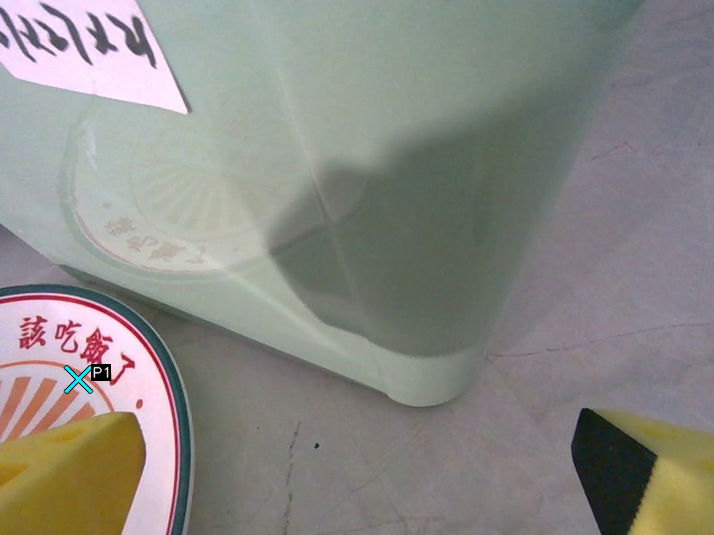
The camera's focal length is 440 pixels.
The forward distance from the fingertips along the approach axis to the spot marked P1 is 6.4 centimetres.
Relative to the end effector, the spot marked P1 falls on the left.
